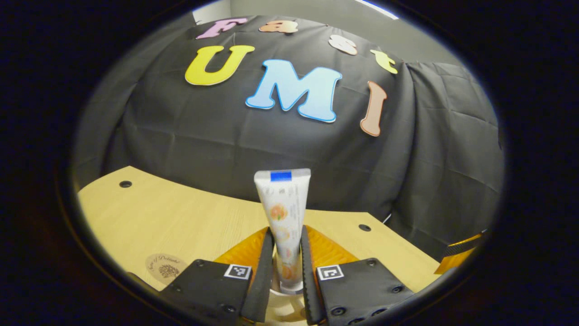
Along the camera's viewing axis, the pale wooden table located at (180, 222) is 10.7 inches out.
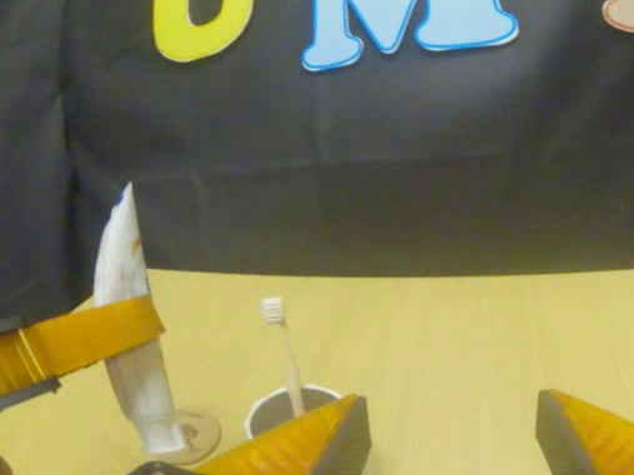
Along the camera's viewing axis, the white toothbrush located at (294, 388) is 10.5 inches out.
